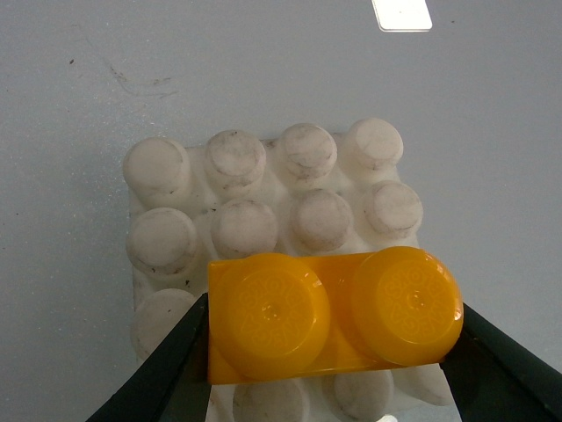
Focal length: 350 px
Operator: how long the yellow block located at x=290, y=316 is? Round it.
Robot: 0.06 m
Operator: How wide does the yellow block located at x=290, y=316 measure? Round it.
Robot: 0.03 m
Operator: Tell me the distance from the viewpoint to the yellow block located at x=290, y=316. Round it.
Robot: 0.07 m
